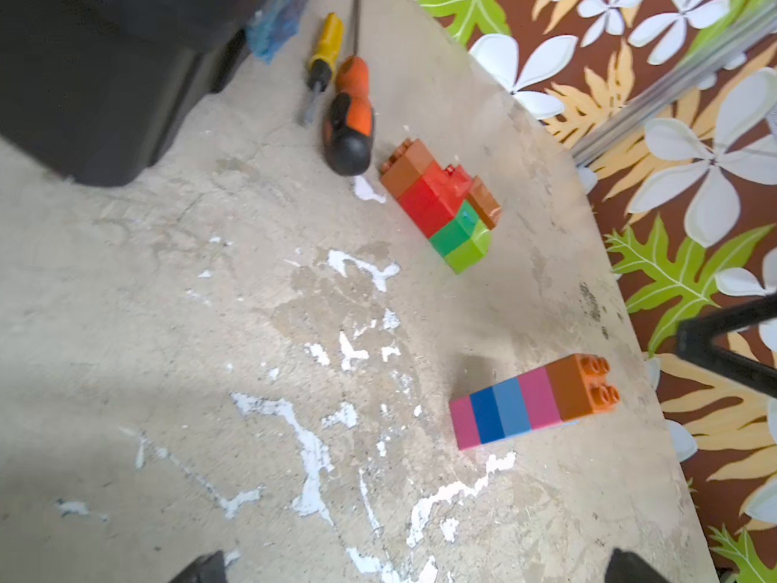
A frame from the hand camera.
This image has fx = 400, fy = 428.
Q: Rotating the image by a half turn, which half holds the pink brick at (535, 381), right or left?
A: left
Q: Along the camera's left-right direction, which way would the screwdriver at (324, 60) have to move to get farther from the pink brick at (535, 381): left or right?
A: left
Q: Which side of the orange brick at (583, 394) would you tap to send it toward the middle of the picture, left or right?
A: right
Q: If the arm was aimed at the screwdriver at (324, 60) but stopped at the orange brick at (583, 394), on which side of its target did it miss, left or right?
A: right
Q: With pixel rows counted downward from the top edge, which has the smaller row number, the pink brick at (535, 381) or the screwdriver at (324, 60)?
A: the screwdriver
